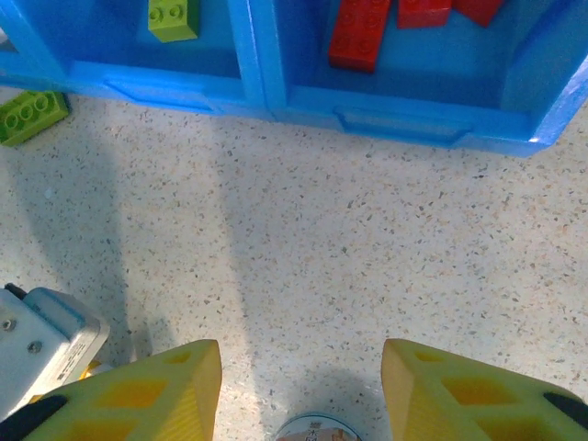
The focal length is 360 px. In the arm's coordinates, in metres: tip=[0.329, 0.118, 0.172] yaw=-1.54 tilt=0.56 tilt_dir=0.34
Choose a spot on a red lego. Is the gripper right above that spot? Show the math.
Red lego: pixel (360, 27)
Spot straight below the gripper: (342, 290)
Error right in the image ≈ 0.016 m
Error up in the image ≈ 0.172 m
Image right, in the arm's axes = (cos(yaw), sin(yaw)) = (cos(-1.54), sin(-1.54)) = (0.031, -1.000)
Image up, in the arm's axes = (-sin(yaw), cos(yaw)) = (1.000, 0.031)
Move = error right * image right + error up * image up = 0.016 * (0.031, -1.000) + 0.172 * (1.000, 0.031) = (0.172, -0.011) m
Target = tip + move = (0.329, 0.118) + (0.172, -0.011) = (0.501, 0.107) m
Distance to move = sqrt(0.172^2 + (-0.011)^2) = 0.172 m
Lined up (within 0.02 m)? 0.172 >= 0.02, so no
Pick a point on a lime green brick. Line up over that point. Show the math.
Lime green brick: pixel (33, 110)
Spot straight below the gripper: (342, 290)
Error right in the image ≈ -0.251 m
Error up in the image ≈ 0.145 m
Image right, in the arm's axes = (cos(yaw), sin(yaw)) = (cos(-1.54), sin(-1.54)) = (0.031, -1.000)
Image up, in the arm's axes = (-sin(yaw), cos(yaw)) = (1.000, 0.031)
Move = error right * image right + error up * image up = -0.251 * (0.031, -1.000) + 0.145 * (1.000, 0.031) = (0.137, 0.255) m
Target = tip + move = (0.329, 0.118) + (0.137, 0.255) = (0.466, 0.373) m
Distance to move = sqrt(0.137^2 + 0.255^2) = 0.289 m
Lined up before the move (within 0.02 m)? 0.289 >= 0.02, so no
